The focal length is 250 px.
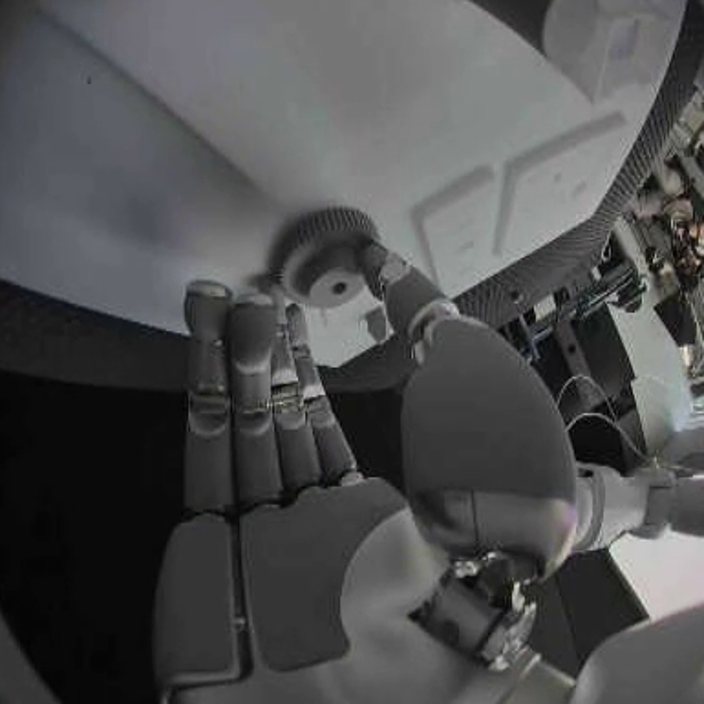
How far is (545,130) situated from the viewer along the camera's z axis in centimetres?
8.9

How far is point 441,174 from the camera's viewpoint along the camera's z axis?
11.0cm

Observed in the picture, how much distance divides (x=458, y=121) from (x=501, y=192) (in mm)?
70

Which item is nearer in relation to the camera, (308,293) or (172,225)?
(172,225)

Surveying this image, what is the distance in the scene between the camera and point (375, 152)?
8.8cm

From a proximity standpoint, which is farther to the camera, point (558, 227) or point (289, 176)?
point (558, 227)

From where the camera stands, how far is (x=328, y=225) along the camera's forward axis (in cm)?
11.2

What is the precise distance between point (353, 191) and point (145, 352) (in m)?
0.175

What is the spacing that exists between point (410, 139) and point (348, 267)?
0.061 m

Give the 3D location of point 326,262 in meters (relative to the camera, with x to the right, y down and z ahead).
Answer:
(-0.013, -0.037, 0.125)

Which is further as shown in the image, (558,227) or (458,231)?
(558,227)

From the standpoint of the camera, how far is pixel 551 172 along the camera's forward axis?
0.114 m

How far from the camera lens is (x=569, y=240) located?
245mm

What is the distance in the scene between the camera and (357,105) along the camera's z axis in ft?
0.209

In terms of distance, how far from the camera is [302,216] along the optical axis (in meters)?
0.110

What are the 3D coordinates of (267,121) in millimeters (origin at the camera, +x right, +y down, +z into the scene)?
(-26, -54, 58)

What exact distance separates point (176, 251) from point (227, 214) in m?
0.031
